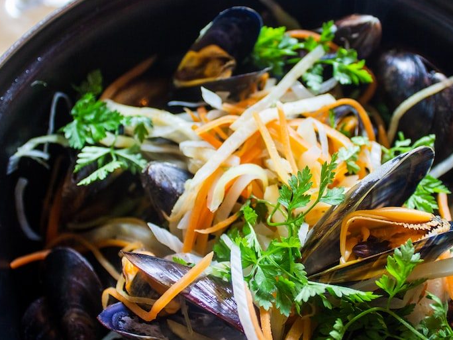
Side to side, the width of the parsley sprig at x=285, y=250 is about 1.6 inches.
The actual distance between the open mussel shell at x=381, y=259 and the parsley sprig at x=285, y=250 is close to 1.1 inches.
